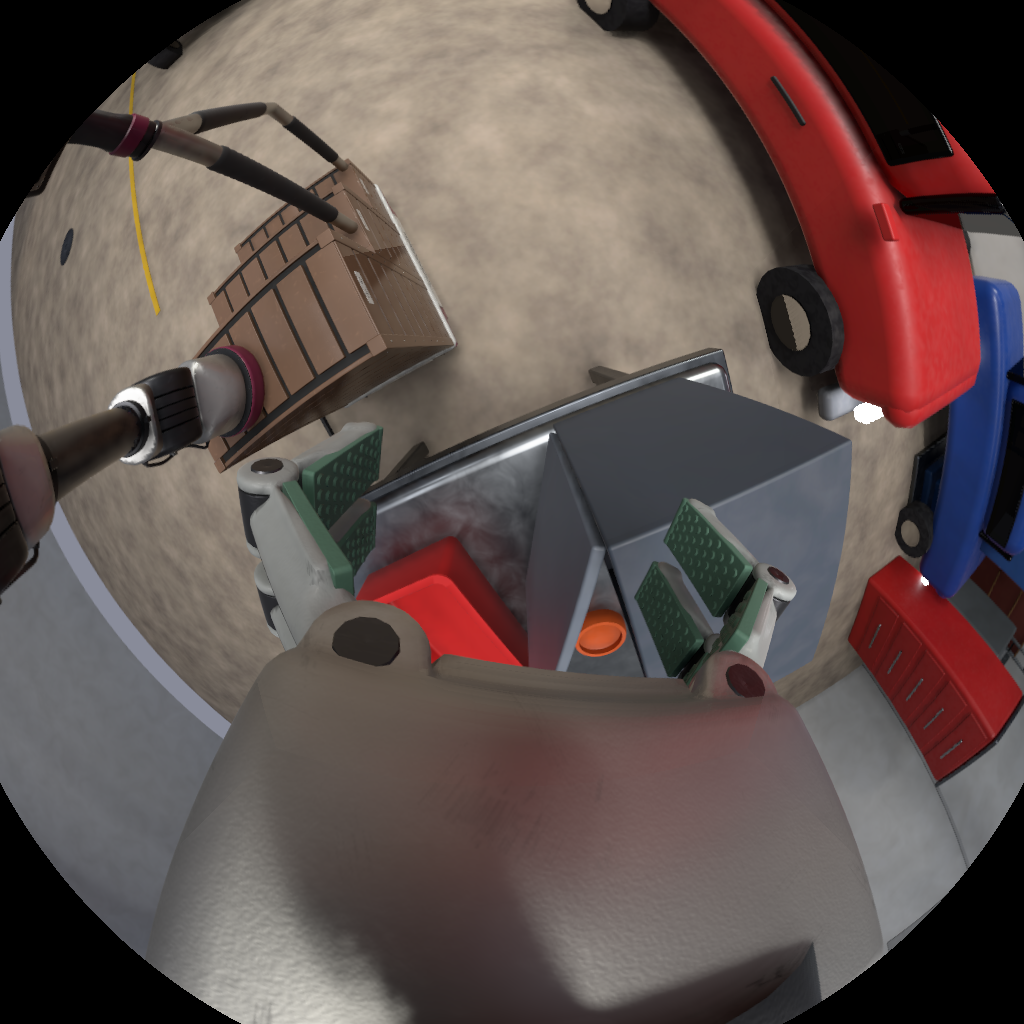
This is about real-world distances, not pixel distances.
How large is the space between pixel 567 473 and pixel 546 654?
19.0 centimetres

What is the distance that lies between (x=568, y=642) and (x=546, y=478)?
0.267m

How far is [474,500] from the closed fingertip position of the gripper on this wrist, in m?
0.452

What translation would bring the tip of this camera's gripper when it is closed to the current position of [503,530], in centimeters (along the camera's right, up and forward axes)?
(-2.0, -2.8, 47.2)

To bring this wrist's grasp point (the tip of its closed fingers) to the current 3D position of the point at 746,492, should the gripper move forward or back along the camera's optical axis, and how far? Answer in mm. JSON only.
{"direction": "forward", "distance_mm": 65}

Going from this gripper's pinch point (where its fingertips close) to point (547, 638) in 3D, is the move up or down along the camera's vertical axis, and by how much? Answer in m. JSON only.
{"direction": "down", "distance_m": 0.130}

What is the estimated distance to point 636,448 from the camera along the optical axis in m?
0.318

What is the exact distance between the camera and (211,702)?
291.9 centimetres

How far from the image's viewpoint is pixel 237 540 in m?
1.694

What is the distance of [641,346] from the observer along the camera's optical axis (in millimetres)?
1248

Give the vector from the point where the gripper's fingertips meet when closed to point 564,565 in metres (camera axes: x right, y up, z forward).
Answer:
(0.043, -0.045, 0.184)

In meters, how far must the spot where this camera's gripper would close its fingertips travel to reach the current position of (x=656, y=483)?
0.163

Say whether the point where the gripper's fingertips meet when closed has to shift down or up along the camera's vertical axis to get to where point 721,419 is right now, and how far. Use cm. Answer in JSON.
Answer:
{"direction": "up", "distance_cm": 9.5}

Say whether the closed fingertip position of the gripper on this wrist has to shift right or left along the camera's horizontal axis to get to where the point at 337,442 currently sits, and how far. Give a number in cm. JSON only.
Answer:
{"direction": "left", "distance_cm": 5.4}

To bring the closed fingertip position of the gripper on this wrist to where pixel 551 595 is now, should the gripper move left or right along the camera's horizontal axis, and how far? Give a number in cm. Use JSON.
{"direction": "right", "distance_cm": 3.7}

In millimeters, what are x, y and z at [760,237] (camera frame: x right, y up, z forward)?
(1135, 1254, 947)

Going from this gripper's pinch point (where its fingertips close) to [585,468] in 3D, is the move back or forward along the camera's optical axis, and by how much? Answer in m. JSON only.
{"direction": "forward", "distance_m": 0.199}

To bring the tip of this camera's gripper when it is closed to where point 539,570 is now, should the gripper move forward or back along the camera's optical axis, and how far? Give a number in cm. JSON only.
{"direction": "forward", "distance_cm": 34.0}

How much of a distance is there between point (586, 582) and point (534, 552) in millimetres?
301

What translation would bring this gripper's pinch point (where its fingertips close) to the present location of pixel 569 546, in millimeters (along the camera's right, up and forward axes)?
(45, -26, 172)
